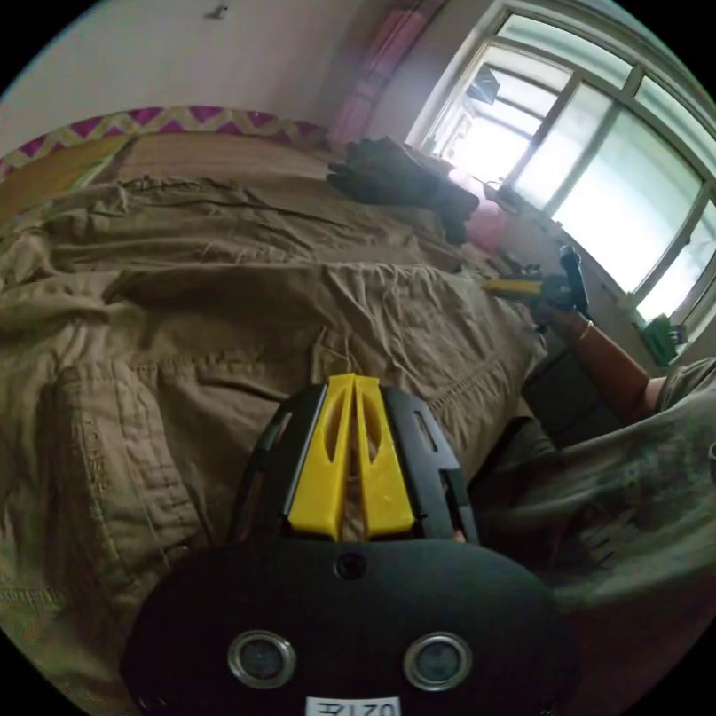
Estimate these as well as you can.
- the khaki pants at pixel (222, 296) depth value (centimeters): 19.5
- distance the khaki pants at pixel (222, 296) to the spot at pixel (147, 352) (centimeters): 7.8
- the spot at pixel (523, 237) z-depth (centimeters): 107.8
